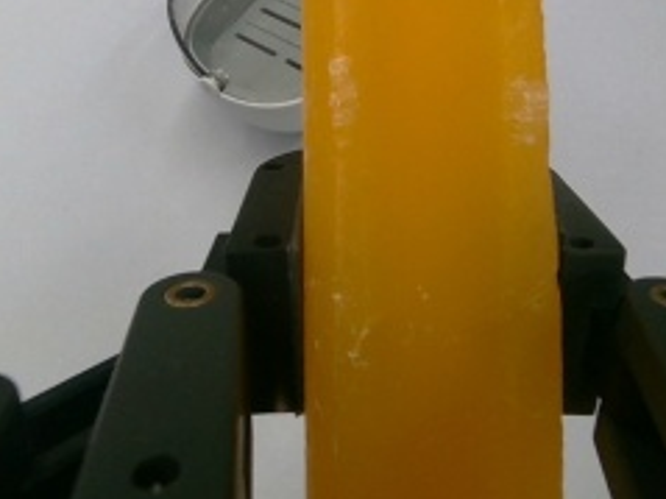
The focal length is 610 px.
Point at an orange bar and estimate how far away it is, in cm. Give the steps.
Pixel: (430, 221)
Edge pixels: (305, 217), (553, 217)
Size in the image = 553 - 305 = 248 px
True size ~ 3.2 cm
Distance = focal length * true size / size in the image = 610 * 3.2 / 248 = 7.9 cm
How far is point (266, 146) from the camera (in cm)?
27.6
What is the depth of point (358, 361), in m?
0.075
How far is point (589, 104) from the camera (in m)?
0.276
